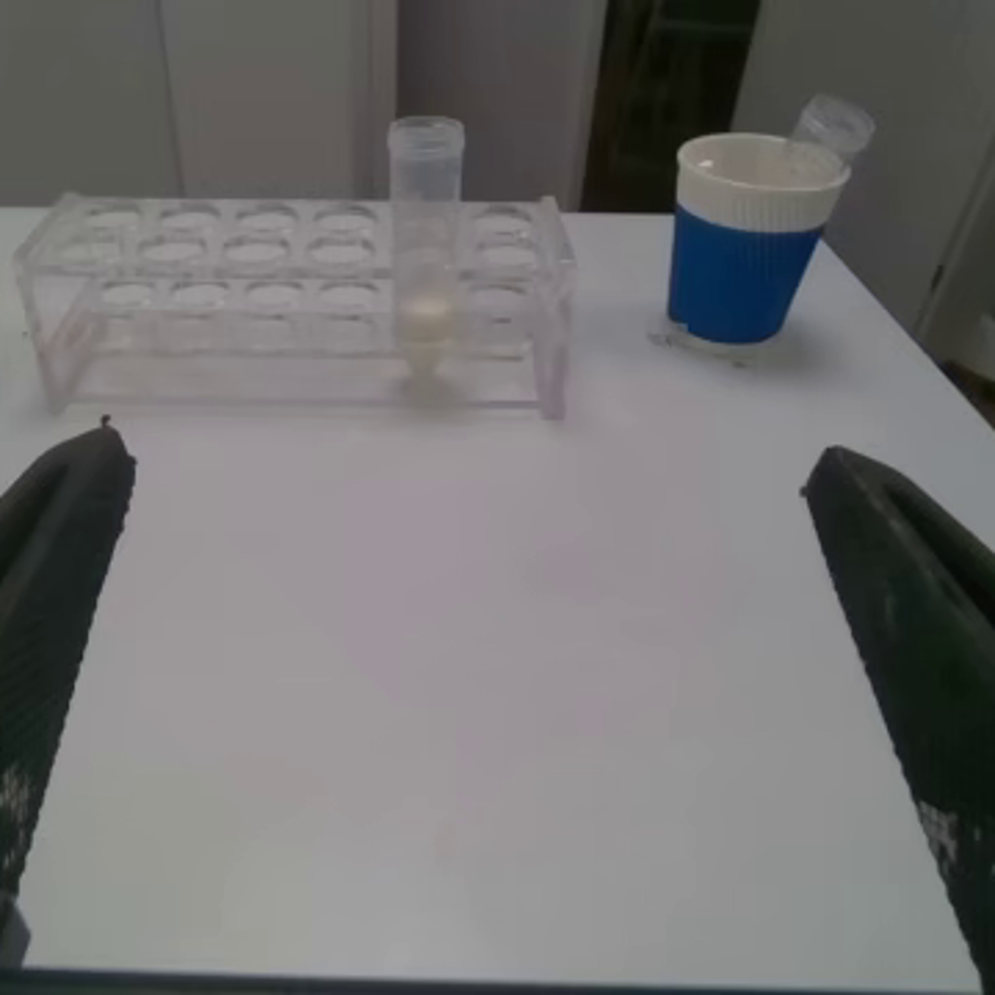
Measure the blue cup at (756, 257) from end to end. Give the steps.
Physical span ~ 10.4 cm
Edges: (751, 346), (764, 136)
Span in the image = sqrt((764 - 751)**2 + (346 - 136)**2) = 210 px
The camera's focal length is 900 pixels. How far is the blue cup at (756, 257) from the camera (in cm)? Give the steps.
Distance = focal length * physical span / span in the image = 900 * 10.4 / 210 = 44.6 cm
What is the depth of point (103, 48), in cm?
125.3
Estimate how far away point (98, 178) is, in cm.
137.1
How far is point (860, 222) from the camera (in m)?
1.515
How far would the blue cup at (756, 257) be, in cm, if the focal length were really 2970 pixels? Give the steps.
Distance = focal length * physical span / span in the image = 2970 * 10.4 / 210 = 147.1 cm
